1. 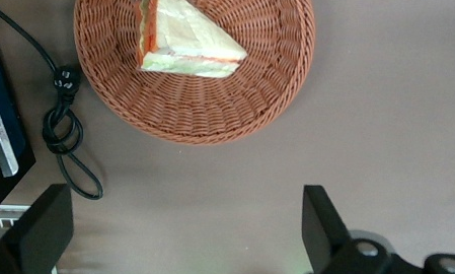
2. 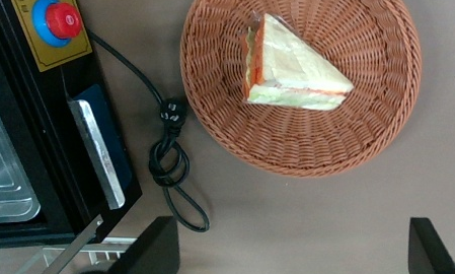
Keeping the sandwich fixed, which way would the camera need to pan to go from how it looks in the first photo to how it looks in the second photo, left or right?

left

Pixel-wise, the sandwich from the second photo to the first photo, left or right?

left

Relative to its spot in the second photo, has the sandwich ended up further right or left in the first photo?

left

